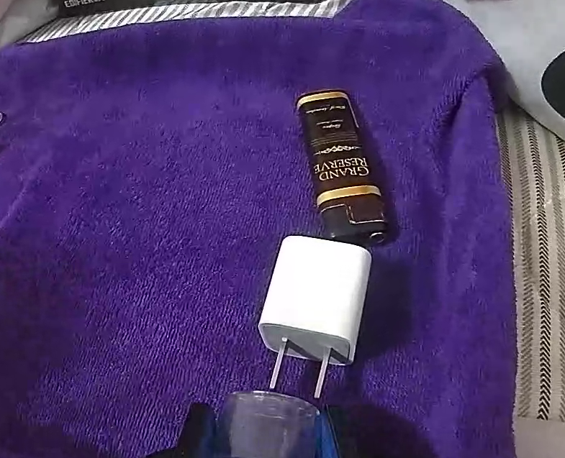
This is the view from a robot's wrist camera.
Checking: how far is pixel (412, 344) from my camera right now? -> 132 mm
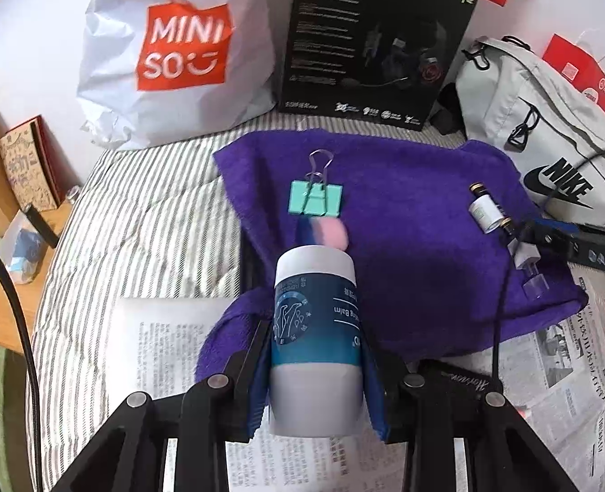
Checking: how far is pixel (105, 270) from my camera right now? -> 190 mm
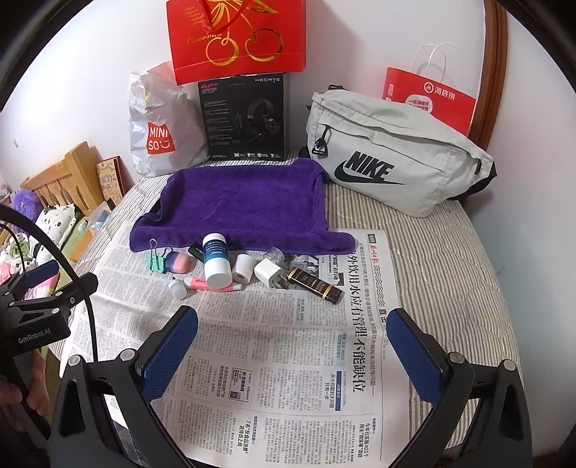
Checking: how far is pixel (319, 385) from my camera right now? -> 214 mm
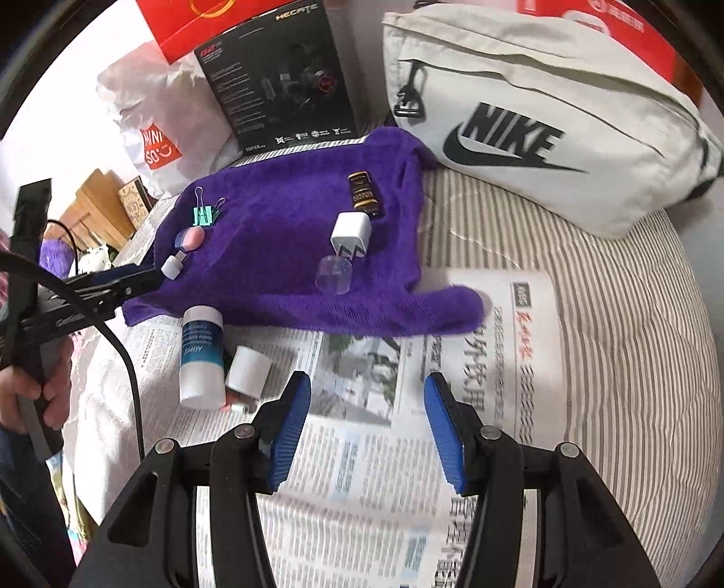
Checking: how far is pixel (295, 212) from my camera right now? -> 284 mm
